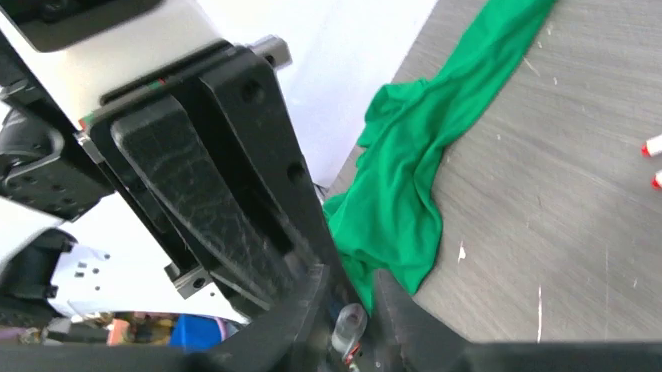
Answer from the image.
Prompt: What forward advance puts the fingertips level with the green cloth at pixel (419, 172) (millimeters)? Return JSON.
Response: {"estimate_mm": 289}

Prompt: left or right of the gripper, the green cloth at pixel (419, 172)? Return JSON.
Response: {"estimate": "right"}

